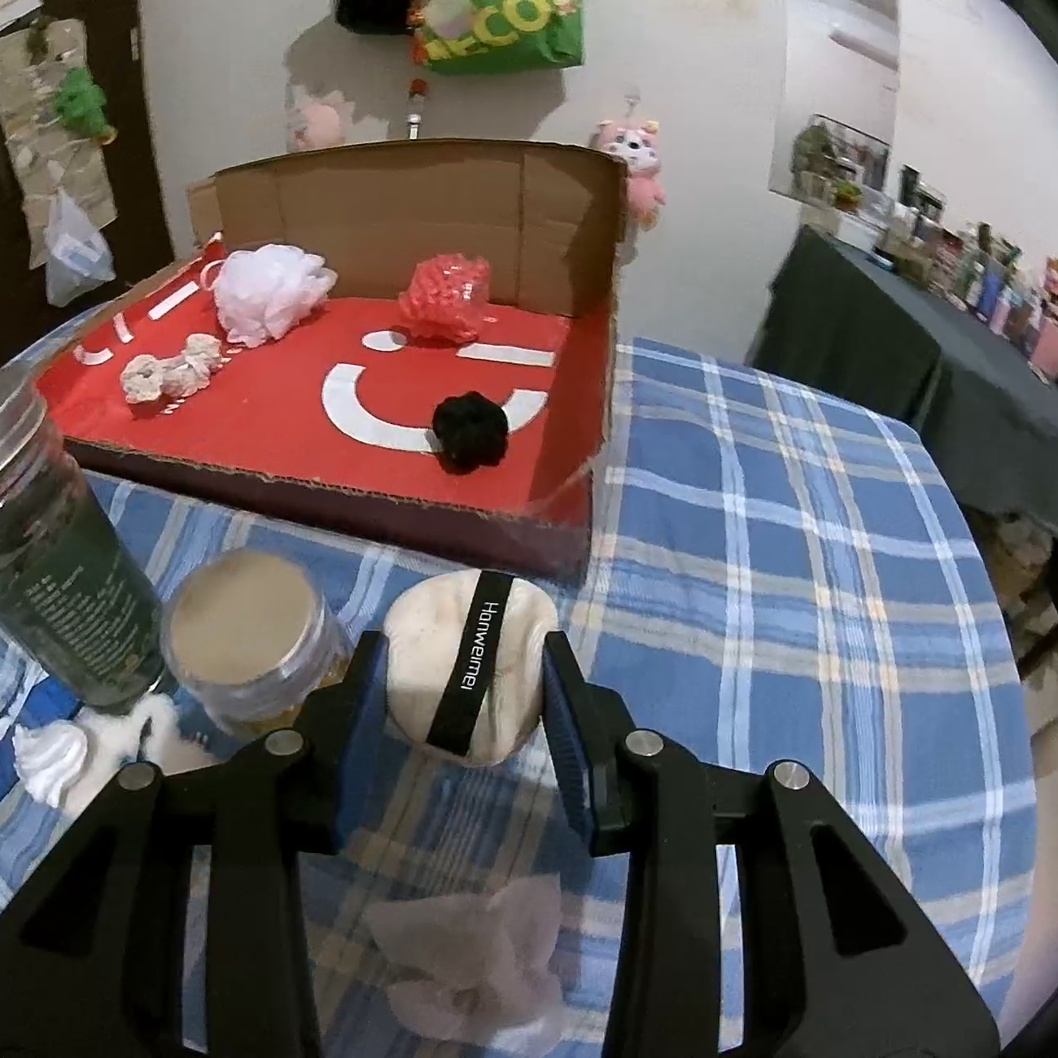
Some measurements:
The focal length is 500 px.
> If the cream scrunchie at x=172, y=375 swapped spots with whatever lies at the centre of the frame, would the centre item head right or left?
Left
> Which side edge, right or left, would the short jar at x=249, y=644 leave the frame through if it took the longest horizontal path out?
Right
> If this image were rotated a full 360 degrees, on which side of the black pompom at x=470, y=432 would the short jar at x=249, y=644 be, left or right?
Left
> After rotating the image 180 degrees, would the black pompom at x=470, y=432 be shown higher than the short jar at x=249, y=644?
No
> To tow the cream powder puff at x=513, y=652 farther from the cream scrunchie at x=172, y=375, which way should the robot drag it, right or left?
Right
